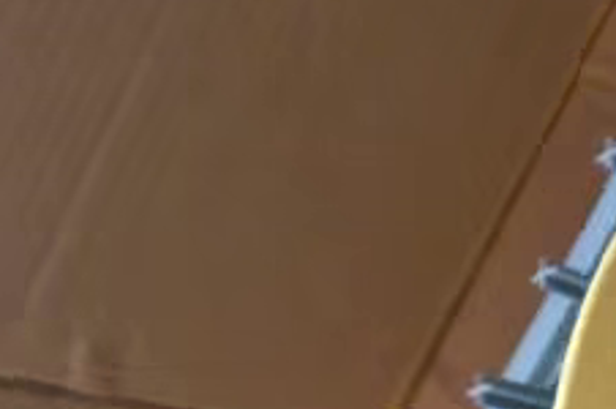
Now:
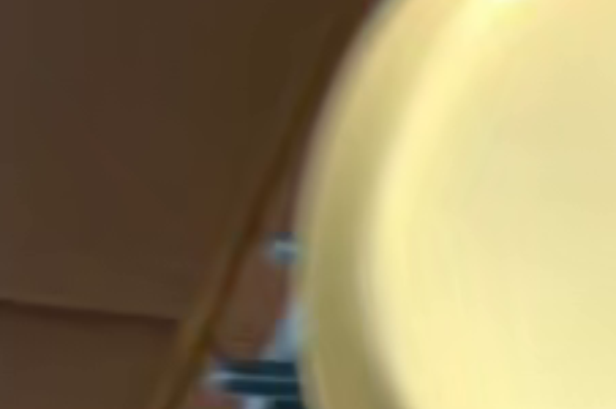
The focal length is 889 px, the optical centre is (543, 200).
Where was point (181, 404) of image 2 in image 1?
out of view
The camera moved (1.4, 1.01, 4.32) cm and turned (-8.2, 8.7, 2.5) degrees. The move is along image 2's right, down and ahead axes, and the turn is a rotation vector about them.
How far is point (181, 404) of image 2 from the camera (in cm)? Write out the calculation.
In image 1: out of view, so can't triangulate
Depth by eye ≈ 49.6 cm
